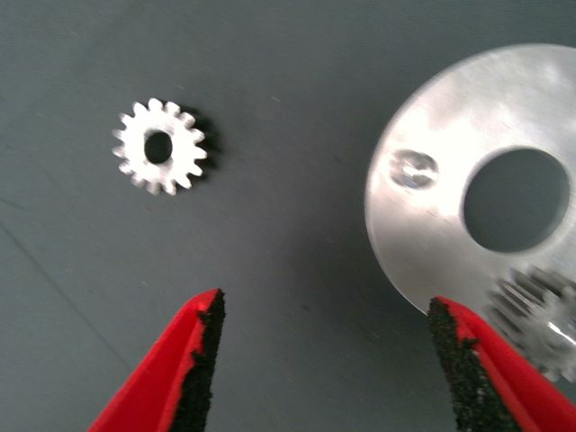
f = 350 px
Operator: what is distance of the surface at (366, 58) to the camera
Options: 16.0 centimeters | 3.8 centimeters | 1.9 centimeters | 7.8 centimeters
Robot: 16.0 centimeters
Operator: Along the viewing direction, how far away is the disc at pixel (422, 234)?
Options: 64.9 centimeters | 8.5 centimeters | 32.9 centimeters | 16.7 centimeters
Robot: 16.7 centimeters
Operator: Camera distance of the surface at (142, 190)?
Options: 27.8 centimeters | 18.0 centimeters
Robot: 18.0 centimeters
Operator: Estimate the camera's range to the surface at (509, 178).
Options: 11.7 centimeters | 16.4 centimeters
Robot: 16.4 centimeters
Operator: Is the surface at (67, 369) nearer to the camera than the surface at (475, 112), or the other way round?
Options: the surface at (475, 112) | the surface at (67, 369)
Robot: the surface at (475, 112)
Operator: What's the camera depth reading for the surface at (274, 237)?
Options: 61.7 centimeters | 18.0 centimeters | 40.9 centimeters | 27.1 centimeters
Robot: 18.0 centimeters
